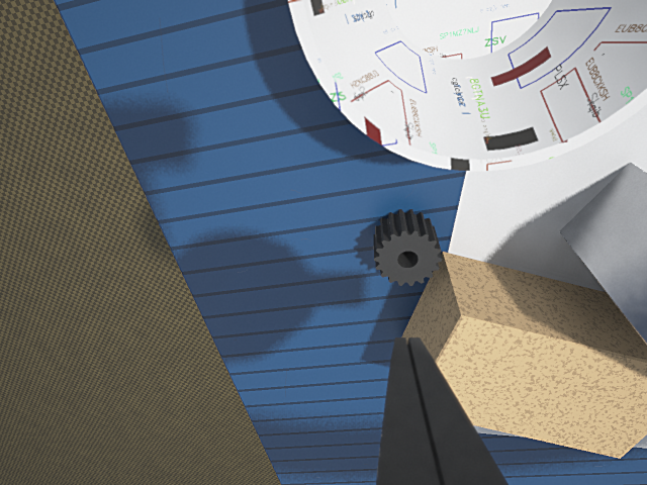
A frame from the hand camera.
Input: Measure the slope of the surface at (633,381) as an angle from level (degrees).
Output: 0
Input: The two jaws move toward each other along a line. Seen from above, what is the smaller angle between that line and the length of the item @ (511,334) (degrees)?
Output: 15
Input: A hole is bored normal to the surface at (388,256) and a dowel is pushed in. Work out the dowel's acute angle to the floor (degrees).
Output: 90
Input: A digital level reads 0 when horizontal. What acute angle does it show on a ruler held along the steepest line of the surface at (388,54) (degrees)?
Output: 63
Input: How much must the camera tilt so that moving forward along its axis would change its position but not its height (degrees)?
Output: 58
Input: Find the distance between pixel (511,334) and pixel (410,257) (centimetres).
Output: 5.6
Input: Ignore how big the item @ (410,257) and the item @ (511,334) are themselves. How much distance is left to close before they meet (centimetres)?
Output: 0.6
